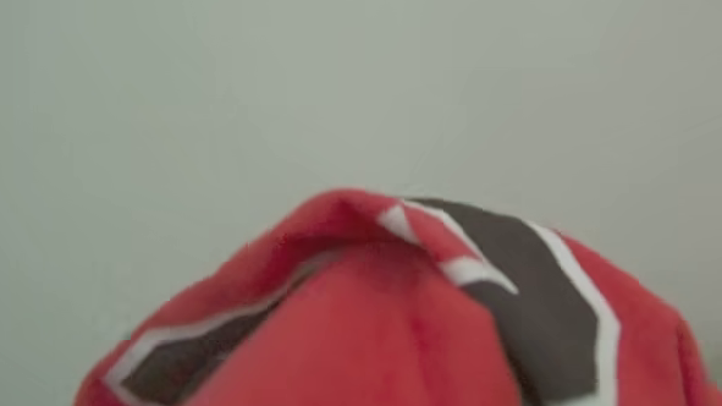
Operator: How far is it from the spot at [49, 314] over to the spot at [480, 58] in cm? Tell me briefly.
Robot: It's about 51.1 centimeters.
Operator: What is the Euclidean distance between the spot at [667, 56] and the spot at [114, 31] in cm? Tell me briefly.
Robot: Just about 59.3 centimeters.
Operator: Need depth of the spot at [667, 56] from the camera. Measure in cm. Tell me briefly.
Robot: Roughly 66.0 centimeters.
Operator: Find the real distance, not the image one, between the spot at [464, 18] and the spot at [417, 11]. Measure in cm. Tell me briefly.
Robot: About 5.2 centimeters.
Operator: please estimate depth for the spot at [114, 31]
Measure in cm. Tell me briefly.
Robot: Close to 59.1 centimeters.
